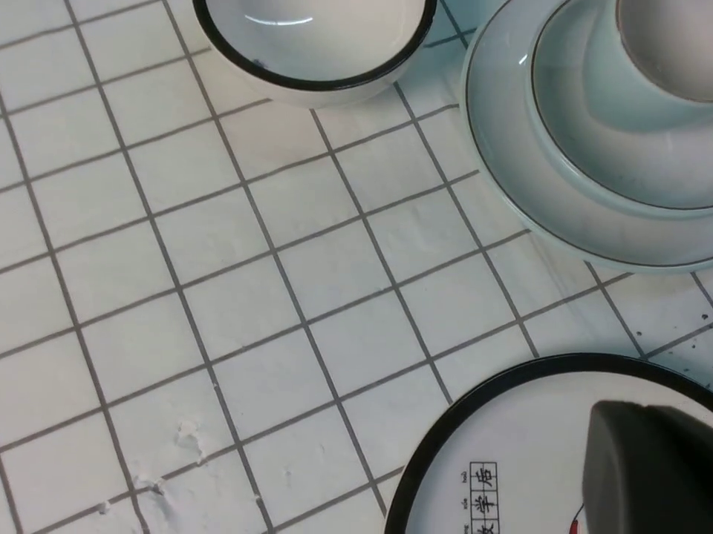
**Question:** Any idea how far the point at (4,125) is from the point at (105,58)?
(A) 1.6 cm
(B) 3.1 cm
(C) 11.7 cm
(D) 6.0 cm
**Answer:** D

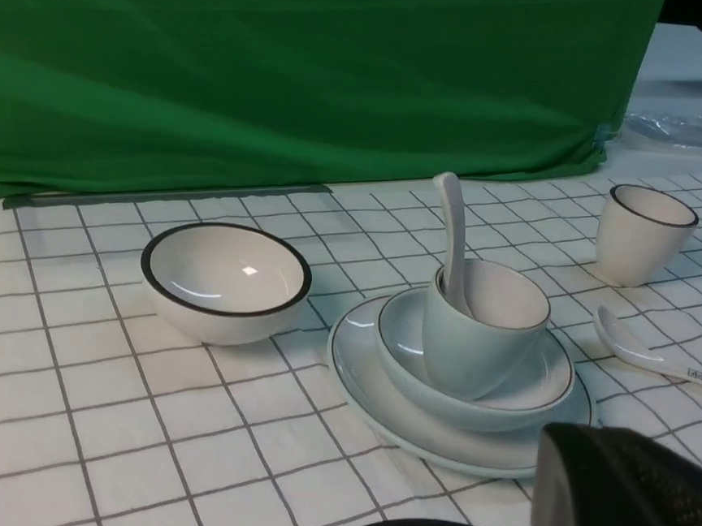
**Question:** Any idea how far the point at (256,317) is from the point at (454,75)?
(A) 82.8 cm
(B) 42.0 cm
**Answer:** B

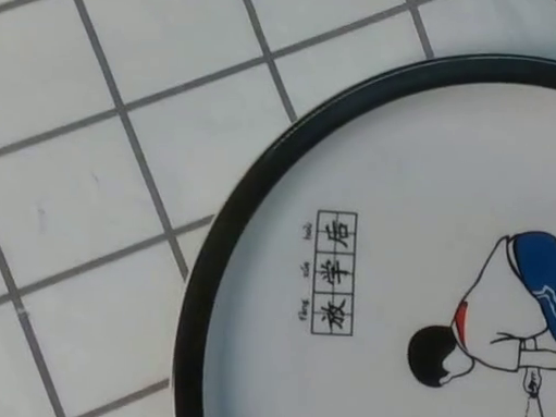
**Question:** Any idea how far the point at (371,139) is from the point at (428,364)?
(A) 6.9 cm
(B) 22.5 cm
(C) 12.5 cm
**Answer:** A

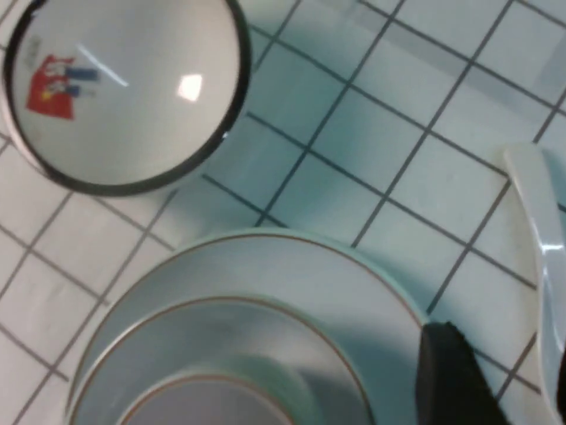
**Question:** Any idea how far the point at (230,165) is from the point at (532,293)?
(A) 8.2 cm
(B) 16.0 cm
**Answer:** B

